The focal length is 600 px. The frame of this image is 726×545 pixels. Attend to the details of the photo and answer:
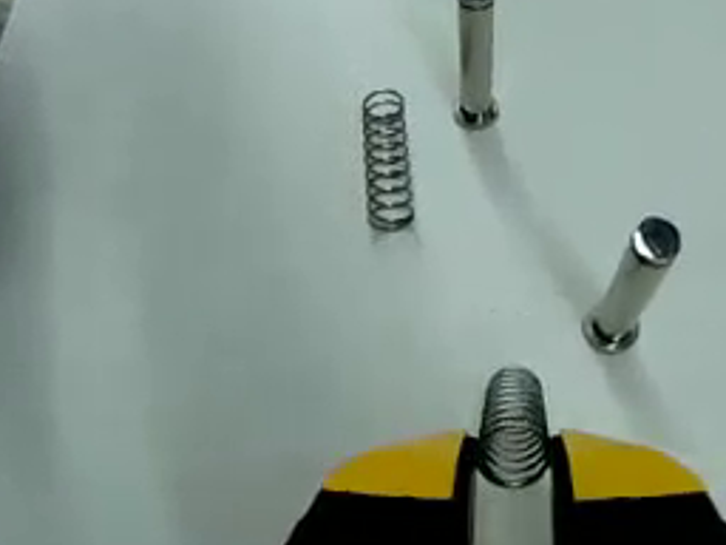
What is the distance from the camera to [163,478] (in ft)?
0.568

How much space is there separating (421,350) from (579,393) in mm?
48

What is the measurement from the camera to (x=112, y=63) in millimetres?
262

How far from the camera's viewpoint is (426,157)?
208 mm

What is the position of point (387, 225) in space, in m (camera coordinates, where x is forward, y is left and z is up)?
(0.196, -0.008, 0.015)

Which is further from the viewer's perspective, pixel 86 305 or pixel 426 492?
pixel 86 305

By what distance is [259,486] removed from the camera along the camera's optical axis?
0.551ft

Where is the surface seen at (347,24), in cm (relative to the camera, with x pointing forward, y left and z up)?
(24.7, 1.0, 10.7)

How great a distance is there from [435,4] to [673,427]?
0.199 m

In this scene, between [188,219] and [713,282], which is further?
[188,219]

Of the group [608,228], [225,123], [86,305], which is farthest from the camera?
[225,123]

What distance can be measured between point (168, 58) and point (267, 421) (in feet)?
0.566

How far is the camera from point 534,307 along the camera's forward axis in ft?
0.582

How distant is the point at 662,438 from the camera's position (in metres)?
0.152

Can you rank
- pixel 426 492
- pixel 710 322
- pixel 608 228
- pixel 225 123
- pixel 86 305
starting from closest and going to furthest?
pixel 426 492, pixel 710 322, pixel 608 228, pixel 86 305, pixel 225 123

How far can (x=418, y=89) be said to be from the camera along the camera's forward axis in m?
0.223

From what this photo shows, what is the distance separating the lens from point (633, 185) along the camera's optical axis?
189 mm

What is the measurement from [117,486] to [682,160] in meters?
0.224

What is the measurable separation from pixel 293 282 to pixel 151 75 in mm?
131

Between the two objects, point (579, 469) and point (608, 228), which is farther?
point (608, 228)

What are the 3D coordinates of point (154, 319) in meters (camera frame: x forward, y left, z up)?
(0.198, 0.072, -0.018)

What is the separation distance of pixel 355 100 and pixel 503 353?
114mm

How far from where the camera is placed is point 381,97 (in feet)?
0.735
